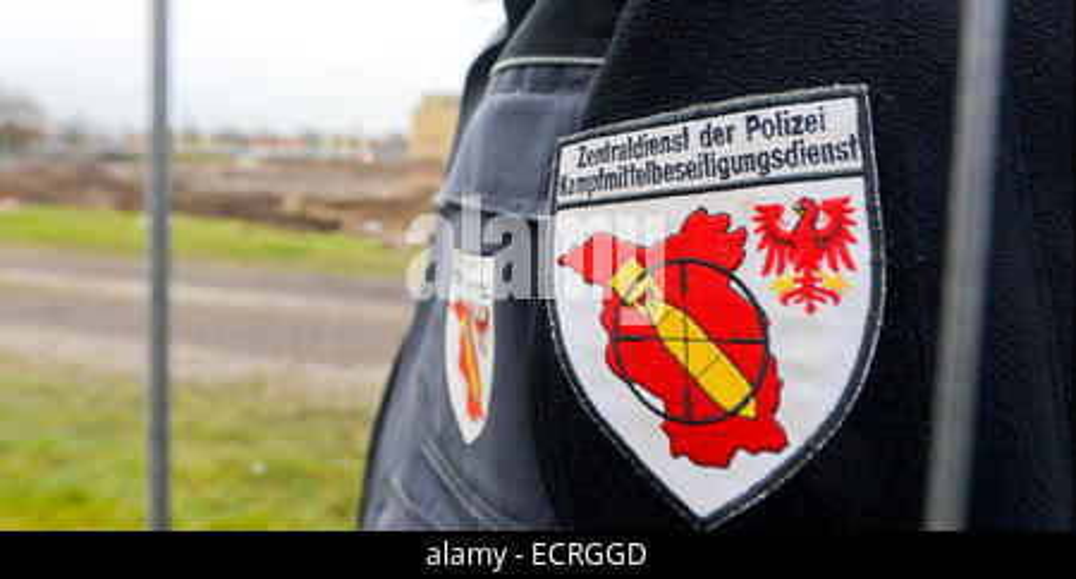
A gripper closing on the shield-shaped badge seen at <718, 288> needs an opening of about 7 centimetres.
